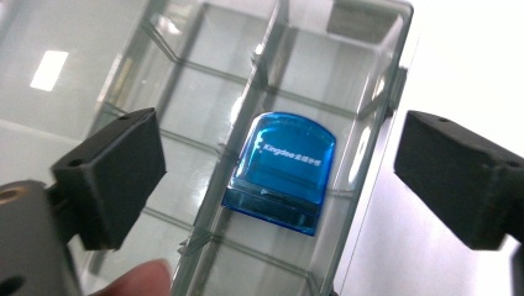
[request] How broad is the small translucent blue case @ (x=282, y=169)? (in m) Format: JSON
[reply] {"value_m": 0.048}
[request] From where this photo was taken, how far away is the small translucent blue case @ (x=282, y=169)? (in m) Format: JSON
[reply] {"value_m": 0.142}
